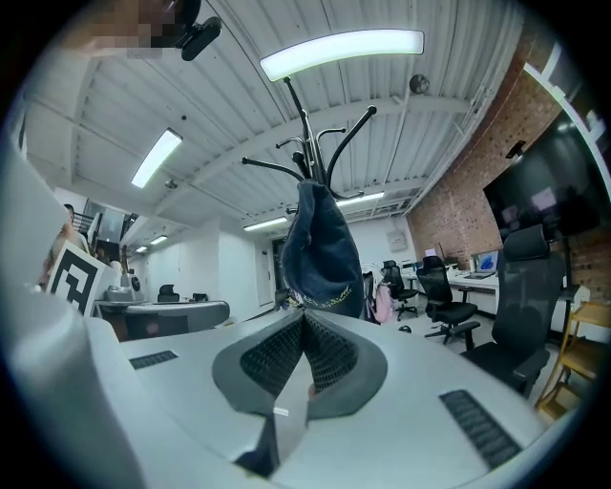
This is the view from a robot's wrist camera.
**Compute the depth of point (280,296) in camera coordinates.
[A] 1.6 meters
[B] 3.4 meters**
[A] 1.6 meters

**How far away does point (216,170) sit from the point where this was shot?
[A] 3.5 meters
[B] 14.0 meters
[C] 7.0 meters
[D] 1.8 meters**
[D] 1.8 meters

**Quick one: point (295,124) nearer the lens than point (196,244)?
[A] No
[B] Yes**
[B] Yes

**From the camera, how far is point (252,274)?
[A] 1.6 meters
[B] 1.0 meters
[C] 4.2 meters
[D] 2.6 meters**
[C] 4.2 meters

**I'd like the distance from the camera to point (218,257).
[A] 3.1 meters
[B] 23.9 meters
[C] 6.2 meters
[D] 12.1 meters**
[A] 3.1 meters

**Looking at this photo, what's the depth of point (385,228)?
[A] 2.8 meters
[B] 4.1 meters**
[B] 4.1 meters

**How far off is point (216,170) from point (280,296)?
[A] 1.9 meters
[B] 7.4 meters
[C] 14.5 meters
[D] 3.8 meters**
[A] 1.9 meters

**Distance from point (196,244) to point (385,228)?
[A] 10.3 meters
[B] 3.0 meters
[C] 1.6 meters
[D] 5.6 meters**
[D] 5.6 meters

